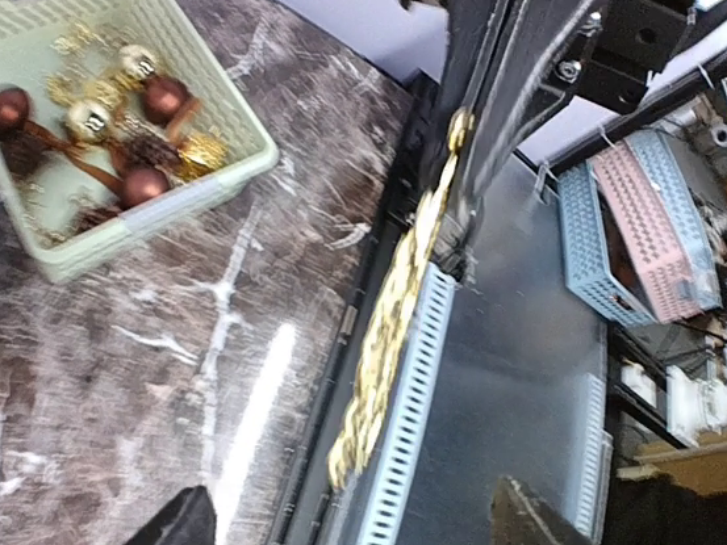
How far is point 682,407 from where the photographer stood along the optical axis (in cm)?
75.5

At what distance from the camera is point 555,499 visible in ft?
1.714

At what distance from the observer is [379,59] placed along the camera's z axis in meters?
0.683

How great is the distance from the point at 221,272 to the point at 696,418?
0.943m

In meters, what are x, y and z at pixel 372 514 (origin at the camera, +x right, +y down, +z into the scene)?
(0.010, 0.224, 0.379)

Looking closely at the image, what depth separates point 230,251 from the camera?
1.303 feet

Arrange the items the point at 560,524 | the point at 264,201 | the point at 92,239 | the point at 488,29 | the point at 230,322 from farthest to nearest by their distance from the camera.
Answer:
the point at 264,201, the point at 230,322, the point at 92,239, the point at 488,29, the point at 560,524

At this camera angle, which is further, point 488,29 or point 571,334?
point 571,334

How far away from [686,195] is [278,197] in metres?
0.588

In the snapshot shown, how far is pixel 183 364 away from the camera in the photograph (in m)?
0.339

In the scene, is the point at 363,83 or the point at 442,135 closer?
the point at 442,135

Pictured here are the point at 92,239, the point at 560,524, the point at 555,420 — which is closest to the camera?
the point at 560,524

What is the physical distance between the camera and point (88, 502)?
25.9cm

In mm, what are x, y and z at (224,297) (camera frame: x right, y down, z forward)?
(-121, 22, 380)

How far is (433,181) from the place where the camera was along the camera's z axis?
0.322 ft

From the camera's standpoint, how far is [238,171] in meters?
0.333

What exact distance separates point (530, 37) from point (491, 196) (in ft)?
1.923

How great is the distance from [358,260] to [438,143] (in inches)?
14.95

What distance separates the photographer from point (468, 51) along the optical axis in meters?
0.093

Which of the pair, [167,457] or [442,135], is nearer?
[442,135]

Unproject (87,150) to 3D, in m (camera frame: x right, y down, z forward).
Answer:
(-0.241, -0.108, 0.335)

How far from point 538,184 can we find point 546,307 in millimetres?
237

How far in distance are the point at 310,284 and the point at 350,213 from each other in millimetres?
103
